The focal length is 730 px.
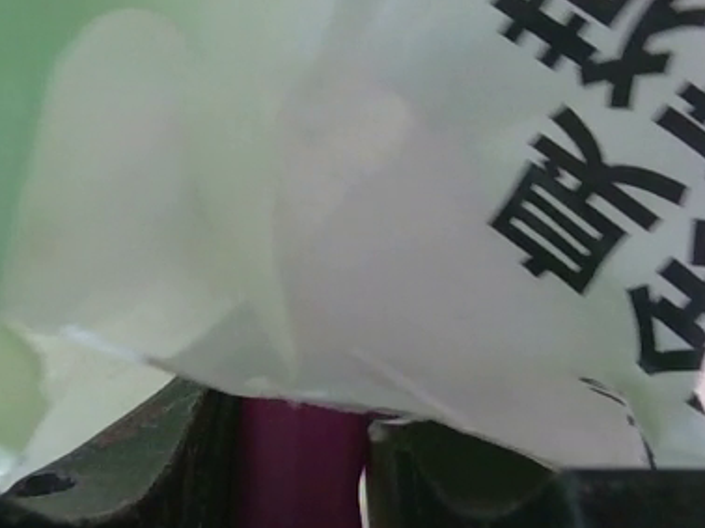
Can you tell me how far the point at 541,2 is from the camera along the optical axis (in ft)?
0.335

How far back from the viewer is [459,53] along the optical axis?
0.101 meters

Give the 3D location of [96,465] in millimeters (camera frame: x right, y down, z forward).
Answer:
(-28, 22, 80)

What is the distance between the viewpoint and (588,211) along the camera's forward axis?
0.098 metres

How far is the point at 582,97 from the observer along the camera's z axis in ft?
0.332

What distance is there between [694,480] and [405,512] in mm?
47

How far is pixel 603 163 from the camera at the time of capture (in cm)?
10.0

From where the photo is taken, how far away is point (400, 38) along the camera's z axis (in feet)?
0.331

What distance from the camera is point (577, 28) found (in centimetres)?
10.2

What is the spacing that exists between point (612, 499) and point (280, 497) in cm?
7.1

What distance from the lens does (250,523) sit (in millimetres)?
99

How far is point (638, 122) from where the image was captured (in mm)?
101

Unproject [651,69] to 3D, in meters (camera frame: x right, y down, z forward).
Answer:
(0.042, -0.027, 0.103)

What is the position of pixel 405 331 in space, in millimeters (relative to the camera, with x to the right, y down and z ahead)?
(7, 8, 93)
